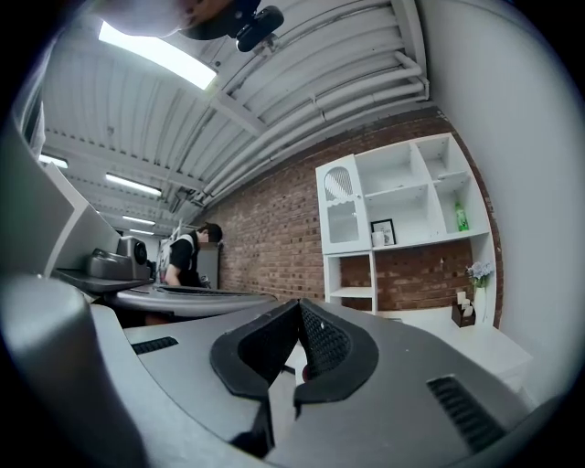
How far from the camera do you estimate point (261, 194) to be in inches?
72.94

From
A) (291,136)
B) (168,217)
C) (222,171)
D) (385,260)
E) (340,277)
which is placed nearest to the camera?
(385,260)

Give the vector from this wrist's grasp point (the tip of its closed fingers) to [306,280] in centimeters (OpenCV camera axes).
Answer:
(9.8, 39.2, 113.2)

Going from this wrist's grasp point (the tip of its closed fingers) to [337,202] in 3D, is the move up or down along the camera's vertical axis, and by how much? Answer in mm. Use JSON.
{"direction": "up", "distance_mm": 243}

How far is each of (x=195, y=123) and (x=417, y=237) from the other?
104.06 inches

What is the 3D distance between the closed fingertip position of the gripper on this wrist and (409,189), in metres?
0.907

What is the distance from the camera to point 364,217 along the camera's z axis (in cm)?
73.9

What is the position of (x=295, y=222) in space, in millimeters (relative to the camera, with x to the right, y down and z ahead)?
(-11, -100, 1426)

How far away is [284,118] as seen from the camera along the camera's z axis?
1429 mm

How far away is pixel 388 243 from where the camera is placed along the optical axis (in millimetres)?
826

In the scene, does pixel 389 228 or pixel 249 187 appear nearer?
pixel 389 228

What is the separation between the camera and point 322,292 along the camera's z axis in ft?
3.709

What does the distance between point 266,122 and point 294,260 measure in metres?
1.744

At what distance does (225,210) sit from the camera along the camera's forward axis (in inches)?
96.04

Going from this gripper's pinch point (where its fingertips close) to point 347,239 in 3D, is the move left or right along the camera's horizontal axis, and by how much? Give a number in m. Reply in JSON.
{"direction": "right", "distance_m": 0.306}

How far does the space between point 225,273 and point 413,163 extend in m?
2.661

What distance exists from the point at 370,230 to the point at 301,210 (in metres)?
0.773

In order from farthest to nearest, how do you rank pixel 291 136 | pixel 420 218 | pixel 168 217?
pixel 168 217
pixel 291 136
pixel 420 218

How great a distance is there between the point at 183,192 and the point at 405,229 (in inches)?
158.72

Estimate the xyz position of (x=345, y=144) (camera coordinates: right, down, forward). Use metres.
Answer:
(0.502, -0.894, 1.235)

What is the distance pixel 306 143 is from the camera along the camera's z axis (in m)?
1.472

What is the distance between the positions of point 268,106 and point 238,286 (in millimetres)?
2380

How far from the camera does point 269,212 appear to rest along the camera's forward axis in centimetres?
169.3

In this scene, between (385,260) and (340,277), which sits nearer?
(385,260)

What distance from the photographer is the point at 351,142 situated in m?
1.204

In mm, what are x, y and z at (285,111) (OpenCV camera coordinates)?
(-134, -1440, 1345)

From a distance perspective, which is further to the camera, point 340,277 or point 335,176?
point 340,277
